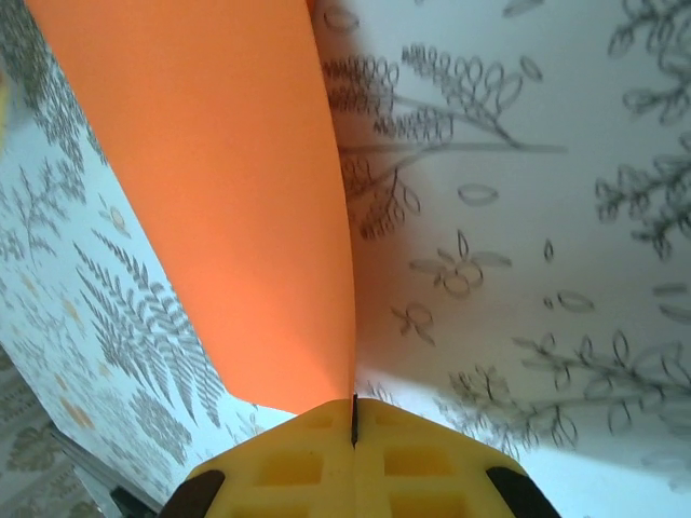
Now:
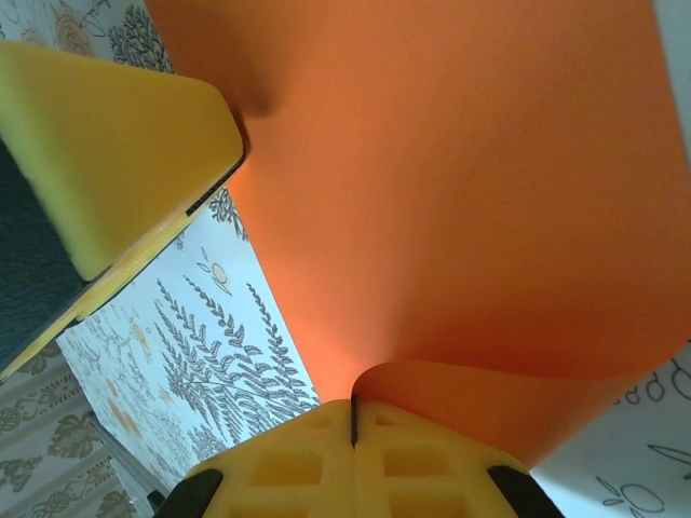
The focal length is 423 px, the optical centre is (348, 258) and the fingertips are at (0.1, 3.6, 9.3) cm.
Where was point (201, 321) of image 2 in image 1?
[114, 272]
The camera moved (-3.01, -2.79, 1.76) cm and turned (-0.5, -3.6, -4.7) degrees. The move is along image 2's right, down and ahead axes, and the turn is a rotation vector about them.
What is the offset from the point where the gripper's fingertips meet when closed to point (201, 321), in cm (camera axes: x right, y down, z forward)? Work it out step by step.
Match in image 1: (114, 272)
Lens distortion: small
With the camera's turn undone = (114, 272) rotated by (0.5, 3.6, 4.7) degrees = (147, 250)
Disparity in y = 250 - 321 = -71 px
Pixels from centre = 250 - 258 = -8 px
Depth = (focal length * move down - pixels from centre * move ahead) / disparity = (423 * (-2.79) - (-8) * 1.76) / (-71) = (-1180.17 - (-14.08)) / (-71) = -1166.09 / (-71) = 16.4 cm
Right of the camera = (x - centre x) * depth / focal length = (201 - 348) * 16.4 / 423 = -5.7 cm
Down from the camera = (y - centre y) * depth / focal length = (321 - 258) * 16.4 / 423 = 2.4 cm
From the fingertips = (right, down, depth) - fingertips = (-5.7, 2.4, 16.4) - (0.1, 3.6, 9.3) = (-5.8, -1.2, 7.1) cm
Between the fingers? no
